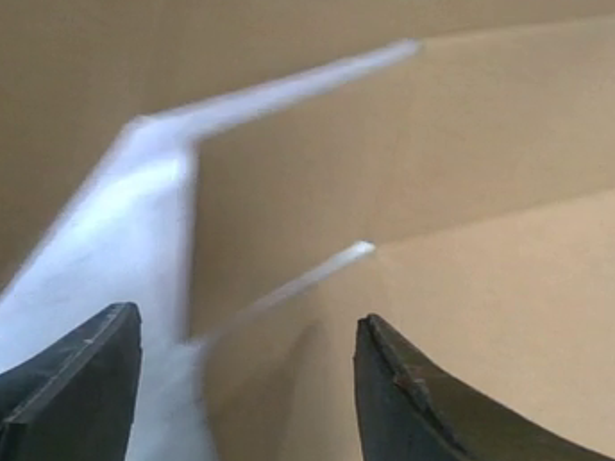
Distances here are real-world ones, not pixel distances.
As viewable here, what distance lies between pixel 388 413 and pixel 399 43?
3.24 inches

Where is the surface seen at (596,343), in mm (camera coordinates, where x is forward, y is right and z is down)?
(215, 86, 34)

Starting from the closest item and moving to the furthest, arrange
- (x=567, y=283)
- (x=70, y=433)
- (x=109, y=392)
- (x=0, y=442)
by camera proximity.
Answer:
(x=0, y=442) < (x=70, y=433) < (x=109, y=392) < (x=567, y=283)

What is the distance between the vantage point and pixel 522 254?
0.21 metres

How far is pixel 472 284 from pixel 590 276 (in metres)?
0.05

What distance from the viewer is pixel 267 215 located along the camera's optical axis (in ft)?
0.54

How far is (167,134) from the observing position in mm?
148

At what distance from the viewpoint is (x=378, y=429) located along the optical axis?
0.11m

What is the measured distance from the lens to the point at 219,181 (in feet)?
0.51

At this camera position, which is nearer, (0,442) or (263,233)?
(0,442)

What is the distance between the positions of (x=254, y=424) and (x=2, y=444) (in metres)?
0.10

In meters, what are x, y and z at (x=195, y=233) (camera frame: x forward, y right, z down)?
(0.159, -0.025, 0.001)

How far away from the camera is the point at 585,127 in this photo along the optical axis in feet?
0.67

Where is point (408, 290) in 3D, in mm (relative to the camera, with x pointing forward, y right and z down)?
(191, 27, 16)

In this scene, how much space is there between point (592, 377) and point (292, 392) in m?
0.10

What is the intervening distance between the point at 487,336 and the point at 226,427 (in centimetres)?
7.8

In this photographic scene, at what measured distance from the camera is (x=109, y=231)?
0.15 m

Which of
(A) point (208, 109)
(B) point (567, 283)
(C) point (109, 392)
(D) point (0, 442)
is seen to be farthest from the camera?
(B) point (567, 283)

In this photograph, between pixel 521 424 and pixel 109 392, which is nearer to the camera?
pixel 521 424

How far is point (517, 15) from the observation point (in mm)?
158

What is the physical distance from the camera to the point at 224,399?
0.547 ft

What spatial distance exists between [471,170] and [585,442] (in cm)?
8.7

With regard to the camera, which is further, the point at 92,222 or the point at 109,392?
the point at 92,222
